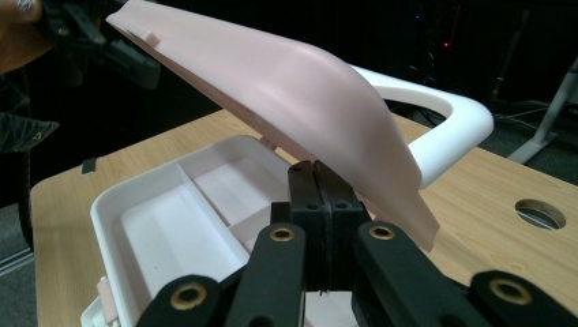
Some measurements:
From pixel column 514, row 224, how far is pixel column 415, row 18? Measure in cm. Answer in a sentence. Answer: They're about 136.3 cm apart.
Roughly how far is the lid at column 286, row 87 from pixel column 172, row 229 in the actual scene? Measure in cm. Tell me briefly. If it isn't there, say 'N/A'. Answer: Around 20.9 cm, point to point.
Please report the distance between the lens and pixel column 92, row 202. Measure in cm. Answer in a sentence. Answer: The camera is 44.6 cm from pixel column 92, row 202.
